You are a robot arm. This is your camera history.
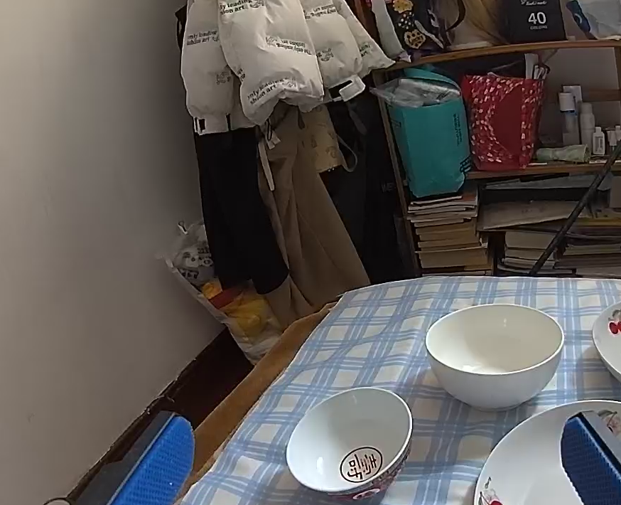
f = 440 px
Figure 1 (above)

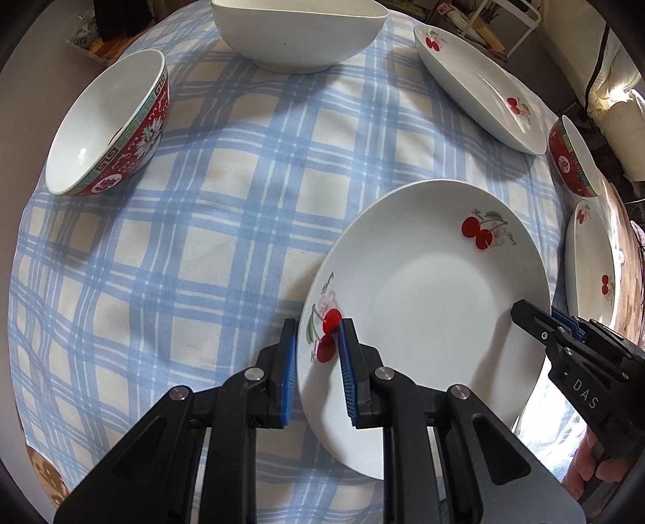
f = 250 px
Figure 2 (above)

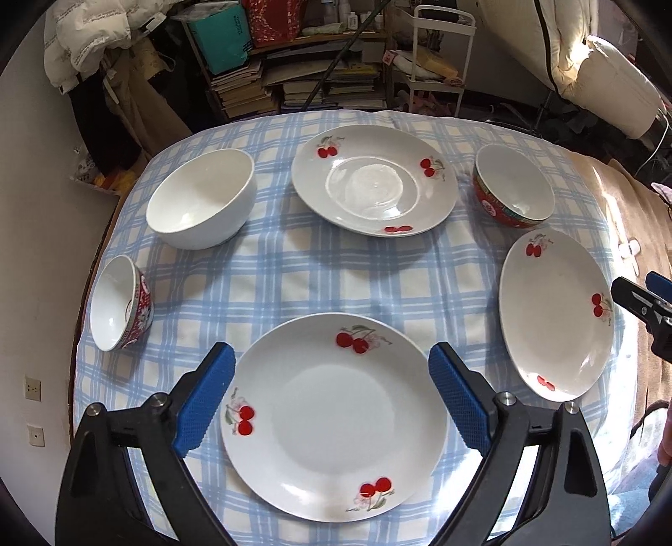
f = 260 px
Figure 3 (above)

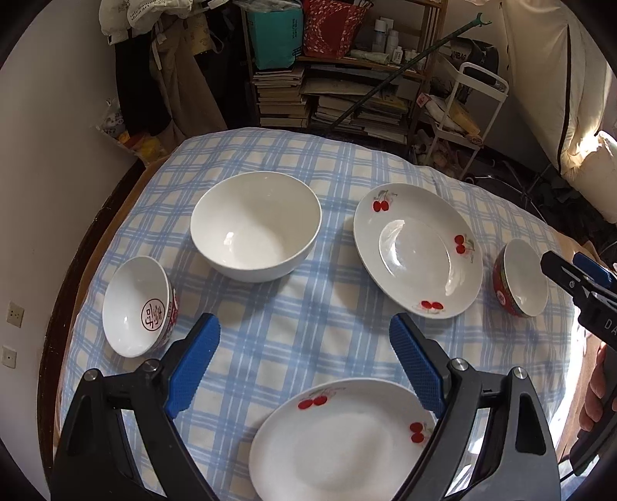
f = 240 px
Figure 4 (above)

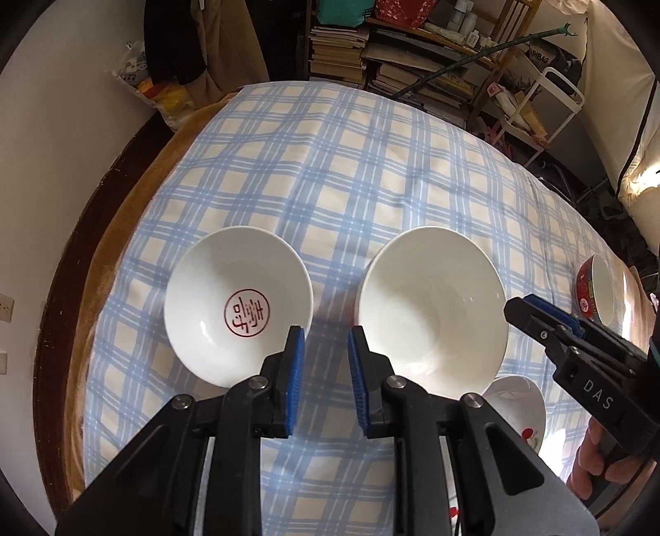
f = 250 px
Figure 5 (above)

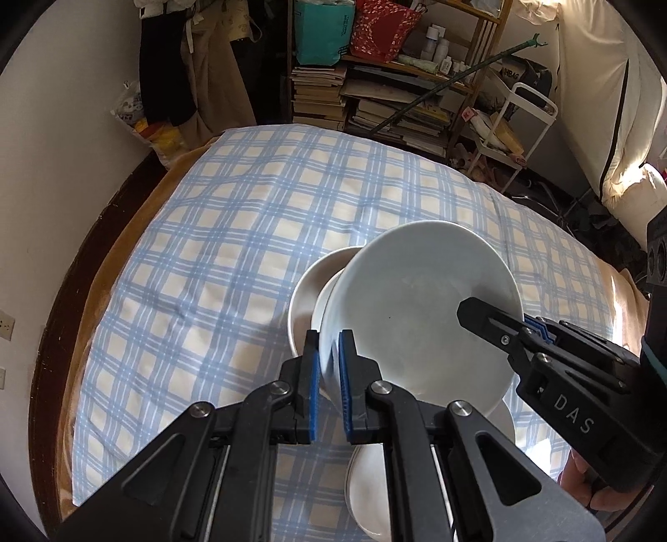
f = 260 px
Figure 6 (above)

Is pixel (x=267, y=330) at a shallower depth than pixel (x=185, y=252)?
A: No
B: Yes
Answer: B
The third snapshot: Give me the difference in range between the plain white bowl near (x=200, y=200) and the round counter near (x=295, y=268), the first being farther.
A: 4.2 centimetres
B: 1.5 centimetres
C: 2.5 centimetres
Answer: A
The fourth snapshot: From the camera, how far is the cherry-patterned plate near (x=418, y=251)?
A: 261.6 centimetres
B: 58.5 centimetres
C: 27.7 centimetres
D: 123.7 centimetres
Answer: C
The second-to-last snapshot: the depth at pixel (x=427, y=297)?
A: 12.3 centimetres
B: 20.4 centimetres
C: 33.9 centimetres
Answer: B
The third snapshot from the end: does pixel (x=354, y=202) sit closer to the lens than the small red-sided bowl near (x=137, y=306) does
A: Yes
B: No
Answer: B
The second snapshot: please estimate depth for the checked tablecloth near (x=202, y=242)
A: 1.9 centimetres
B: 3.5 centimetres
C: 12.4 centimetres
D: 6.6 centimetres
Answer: C
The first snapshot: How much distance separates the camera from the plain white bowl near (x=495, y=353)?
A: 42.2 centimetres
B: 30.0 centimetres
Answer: A
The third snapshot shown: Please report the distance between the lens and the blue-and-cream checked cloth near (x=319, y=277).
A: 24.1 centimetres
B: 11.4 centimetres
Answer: A
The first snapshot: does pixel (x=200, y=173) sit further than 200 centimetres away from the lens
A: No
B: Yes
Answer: A
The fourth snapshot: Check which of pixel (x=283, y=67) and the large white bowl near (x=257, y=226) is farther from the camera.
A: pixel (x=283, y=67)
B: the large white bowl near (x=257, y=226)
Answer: A
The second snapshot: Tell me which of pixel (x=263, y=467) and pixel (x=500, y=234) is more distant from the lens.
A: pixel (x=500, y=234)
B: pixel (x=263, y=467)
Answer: A
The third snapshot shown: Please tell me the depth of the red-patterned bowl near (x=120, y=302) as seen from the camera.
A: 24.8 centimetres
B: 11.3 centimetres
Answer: A
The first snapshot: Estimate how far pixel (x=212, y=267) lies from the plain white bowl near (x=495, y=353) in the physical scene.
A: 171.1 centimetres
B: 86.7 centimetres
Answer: B
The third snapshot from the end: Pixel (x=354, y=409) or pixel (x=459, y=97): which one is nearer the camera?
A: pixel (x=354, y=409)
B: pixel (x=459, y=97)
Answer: A
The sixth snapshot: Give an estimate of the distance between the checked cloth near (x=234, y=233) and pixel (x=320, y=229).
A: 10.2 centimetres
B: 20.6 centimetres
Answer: A
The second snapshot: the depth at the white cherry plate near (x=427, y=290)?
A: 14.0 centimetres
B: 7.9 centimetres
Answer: A
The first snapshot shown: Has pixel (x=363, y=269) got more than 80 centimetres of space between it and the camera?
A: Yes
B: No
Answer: A
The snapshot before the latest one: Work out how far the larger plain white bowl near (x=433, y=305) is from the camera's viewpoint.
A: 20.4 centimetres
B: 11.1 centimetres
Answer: A
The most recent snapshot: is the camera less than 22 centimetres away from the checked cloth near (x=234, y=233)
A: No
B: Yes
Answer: A
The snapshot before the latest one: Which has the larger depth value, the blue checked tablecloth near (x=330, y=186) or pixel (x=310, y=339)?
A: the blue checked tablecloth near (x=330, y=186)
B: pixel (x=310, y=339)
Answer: A
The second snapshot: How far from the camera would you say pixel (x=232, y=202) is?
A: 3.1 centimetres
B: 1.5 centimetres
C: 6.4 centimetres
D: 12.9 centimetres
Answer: D
